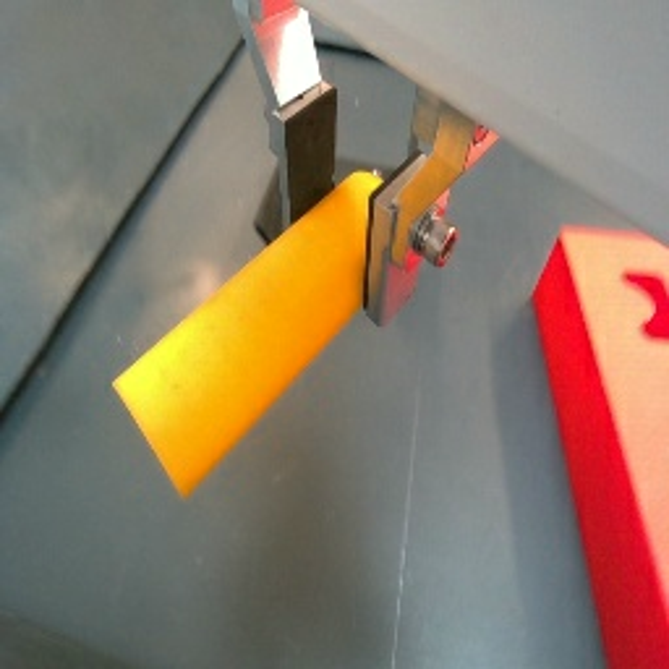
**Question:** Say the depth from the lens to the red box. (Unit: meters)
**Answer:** 0.241

